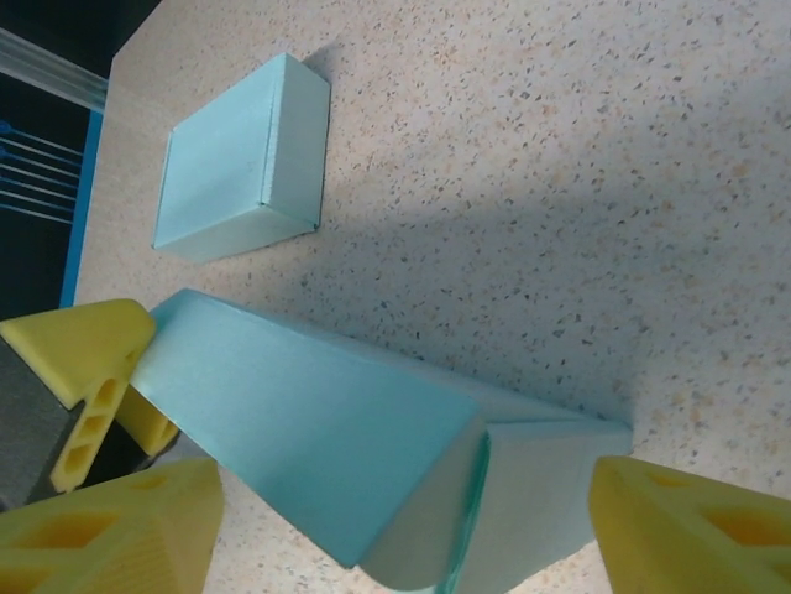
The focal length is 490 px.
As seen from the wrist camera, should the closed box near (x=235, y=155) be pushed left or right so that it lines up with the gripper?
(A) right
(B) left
A
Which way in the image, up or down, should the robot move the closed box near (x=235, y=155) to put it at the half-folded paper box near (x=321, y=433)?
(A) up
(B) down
B
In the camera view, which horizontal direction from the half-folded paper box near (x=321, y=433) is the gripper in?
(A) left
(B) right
B
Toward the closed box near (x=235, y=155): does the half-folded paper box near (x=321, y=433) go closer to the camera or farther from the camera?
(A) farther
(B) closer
A
